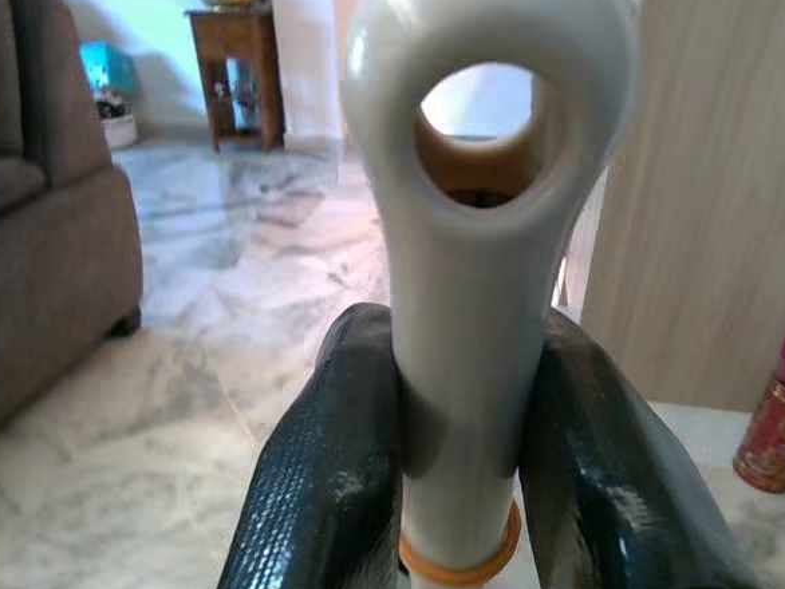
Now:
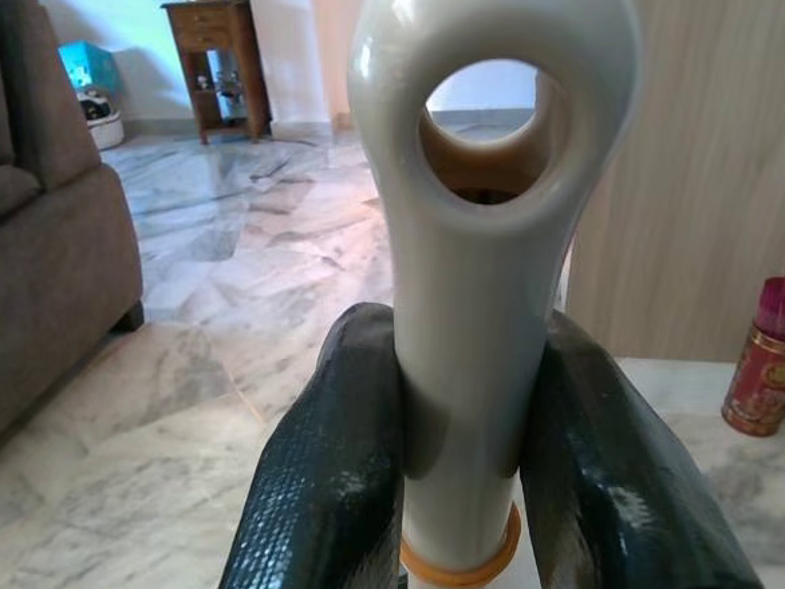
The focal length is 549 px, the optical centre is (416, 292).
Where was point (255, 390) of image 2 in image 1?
[249, 406]
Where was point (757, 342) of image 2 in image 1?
[776, 393]
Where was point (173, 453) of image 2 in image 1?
[160, 467]
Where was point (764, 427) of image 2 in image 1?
[779, 483]
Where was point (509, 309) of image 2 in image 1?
on the gripper
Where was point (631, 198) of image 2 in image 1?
[652, 236]
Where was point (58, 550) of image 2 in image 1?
[28, 567]
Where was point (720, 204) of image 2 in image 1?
[743, 248]
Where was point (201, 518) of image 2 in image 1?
[183, 541]
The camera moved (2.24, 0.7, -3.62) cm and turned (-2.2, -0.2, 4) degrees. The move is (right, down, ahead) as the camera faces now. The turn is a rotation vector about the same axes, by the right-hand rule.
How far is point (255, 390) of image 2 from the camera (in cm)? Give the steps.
Same point in image 1: (249, 406)
Lens distortion: small
Corrected for the turn = (249, 406) rotated by (2.2, 0.2, -4) degrees = (260, 395)
Disparity in x = 260 - 255 = 5 px, too small to triangulate
Depth ≈ 124.4 cm
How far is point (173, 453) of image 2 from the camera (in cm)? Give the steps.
Same point in image 1: (160, 467)
Lens distortion: small
Corrected for the turn = (160, 467) rotated by (2.2, 0.2, -4) degrees = (177, 461)
Disparity in y = 461 - 453 = 8 px, too small to triangulate
Depth ≈ 110.4 cm
